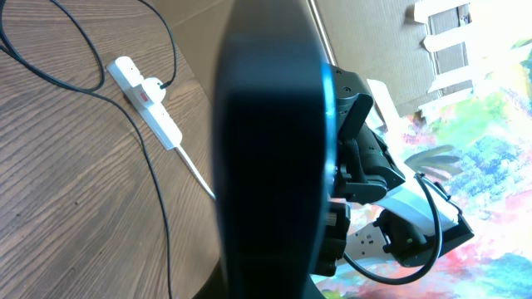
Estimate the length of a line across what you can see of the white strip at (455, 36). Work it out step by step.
Physical span ≈ 15.8 cm
Edge pixels: (424, 45), (475, 31)
Span in the image = √((475 - 424)² + (45 - 31)²) = 53 px
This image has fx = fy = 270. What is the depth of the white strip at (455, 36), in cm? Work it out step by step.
Depth = focal length · physical span / span in the image = 270 · 15.8 / 53 = 80.5 cm
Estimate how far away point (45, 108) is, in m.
0.355
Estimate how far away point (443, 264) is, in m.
1.361
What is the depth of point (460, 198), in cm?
117.6
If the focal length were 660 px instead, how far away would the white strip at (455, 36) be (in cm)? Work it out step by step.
Depth = focal length · physical span / span in the image = 660 · 15.8 / 53 = 196.8 cm
